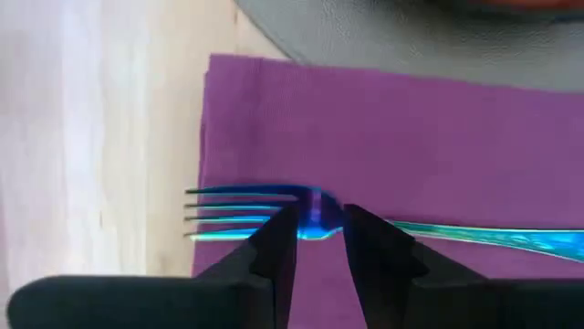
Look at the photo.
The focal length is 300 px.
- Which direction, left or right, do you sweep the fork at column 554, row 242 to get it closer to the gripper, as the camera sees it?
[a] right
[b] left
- b
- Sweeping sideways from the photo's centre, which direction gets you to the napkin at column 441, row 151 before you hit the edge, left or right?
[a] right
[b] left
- a
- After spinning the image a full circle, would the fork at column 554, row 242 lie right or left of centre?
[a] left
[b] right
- b
